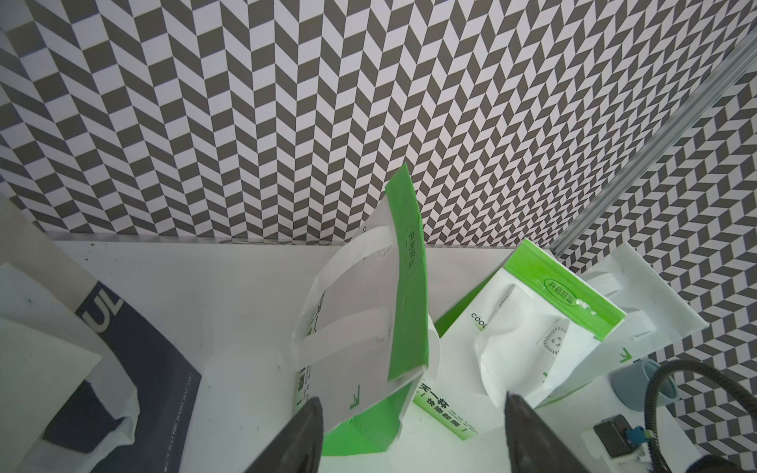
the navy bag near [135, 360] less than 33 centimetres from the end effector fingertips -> Yes.
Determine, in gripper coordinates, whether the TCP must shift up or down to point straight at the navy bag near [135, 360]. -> Down.
